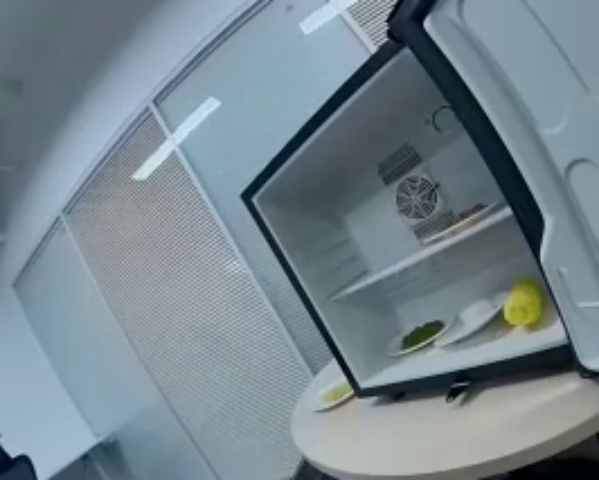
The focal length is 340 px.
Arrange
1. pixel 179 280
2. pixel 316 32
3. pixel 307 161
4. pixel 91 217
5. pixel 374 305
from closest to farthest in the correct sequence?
pixel 307 161, pixel 374 305, pixel 316 32, pixel 179 280, pixel 91 217

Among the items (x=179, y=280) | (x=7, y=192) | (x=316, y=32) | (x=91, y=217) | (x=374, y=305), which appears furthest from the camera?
(x=7, y=192)

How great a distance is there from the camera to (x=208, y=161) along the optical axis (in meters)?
1.903

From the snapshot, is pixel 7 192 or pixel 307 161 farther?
pixel 7 192

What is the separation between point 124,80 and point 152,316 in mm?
1554

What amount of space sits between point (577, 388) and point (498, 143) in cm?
30.9

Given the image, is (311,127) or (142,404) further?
(142,404)

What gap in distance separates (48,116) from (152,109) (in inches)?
42.06

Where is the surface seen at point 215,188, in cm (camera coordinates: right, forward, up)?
(-46.5, 189.8, 29.7)

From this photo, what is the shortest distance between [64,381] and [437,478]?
329.5cm

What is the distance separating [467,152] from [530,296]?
0.912 ft

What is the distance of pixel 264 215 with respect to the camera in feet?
2.117

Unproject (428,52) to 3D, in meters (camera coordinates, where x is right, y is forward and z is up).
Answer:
(0.135, 0.345, 0.201)

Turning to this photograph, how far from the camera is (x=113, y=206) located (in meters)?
2.136

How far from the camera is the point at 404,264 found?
0.546 meters

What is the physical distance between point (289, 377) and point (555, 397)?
1.590 metres

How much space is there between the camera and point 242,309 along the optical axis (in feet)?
6.071

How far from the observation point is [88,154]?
2160 mm

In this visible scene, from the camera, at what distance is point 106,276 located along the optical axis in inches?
86.16

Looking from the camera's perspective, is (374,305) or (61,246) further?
(61,246)

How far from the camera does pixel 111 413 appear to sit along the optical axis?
2292 mm

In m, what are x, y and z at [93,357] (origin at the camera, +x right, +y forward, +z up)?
(-1.641, 2.307, -0.866)

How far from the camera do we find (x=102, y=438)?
2.367m
